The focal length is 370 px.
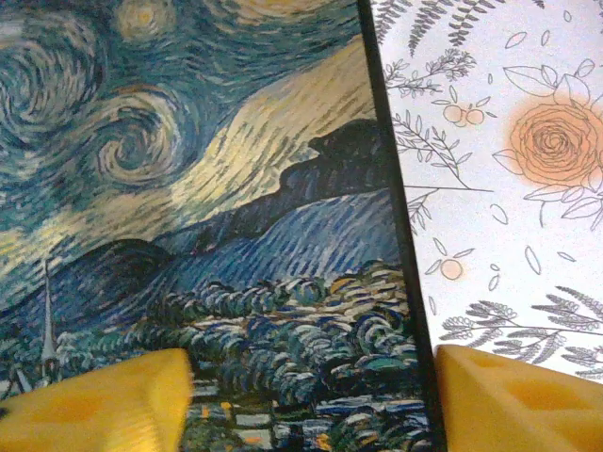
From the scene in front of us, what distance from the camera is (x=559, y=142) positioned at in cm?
17.0

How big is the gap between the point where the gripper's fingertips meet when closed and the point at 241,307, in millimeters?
23

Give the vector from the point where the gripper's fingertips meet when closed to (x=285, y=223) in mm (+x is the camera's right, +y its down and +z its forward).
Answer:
(-6, -36, 2)

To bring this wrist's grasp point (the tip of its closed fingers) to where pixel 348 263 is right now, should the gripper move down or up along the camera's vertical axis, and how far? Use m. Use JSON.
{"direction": "up", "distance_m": 0.026}

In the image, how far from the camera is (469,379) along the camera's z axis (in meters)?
0.08

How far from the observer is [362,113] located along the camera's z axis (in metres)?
0.10

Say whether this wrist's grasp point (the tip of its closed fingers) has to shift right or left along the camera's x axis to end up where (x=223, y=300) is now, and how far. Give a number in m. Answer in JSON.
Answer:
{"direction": "left", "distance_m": 0.022}

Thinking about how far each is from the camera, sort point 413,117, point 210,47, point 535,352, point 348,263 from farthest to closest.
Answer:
1. point 413,117
2. point 535,352
3. point 210,47
4. point 348,263

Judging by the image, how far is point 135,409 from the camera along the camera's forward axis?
0.07 m

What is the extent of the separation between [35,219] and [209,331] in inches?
2.70

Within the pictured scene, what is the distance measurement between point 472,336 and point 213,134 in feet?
0.45

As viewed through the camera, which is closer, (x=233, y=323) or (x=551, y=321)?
(x=233, y=323)

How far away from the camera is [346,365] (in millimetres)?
86

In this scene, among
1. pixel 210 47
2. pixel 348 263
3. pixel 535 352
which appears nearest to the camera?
pixel 348 263

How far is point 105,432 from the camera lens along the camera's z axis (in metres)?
0.06

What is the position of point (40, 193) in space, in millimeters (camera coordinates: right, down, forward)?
(-83, -10, 114)

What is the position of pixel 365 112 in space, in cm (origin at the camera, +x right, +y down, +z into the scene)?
(1.6, -3.0, 9.7)

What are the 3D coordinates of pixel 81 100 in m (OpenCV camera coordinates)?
(-0.072, -0.040, 0.117)

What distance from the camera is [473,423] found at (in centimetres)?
7.5

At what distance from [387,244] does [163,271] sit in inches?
2.35

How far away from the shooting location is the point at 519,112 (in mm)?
176

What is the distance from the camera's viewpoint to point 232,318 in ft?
0.31

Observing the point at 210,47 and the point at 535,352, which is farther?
the point at 535,352

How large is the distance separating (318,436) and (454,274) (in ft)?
0.34

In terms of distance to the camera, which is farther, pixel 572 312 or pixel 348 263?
pixel 572 312

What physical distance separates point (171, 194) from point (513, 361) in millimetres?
95

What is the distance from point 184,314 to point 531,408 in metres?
0.08
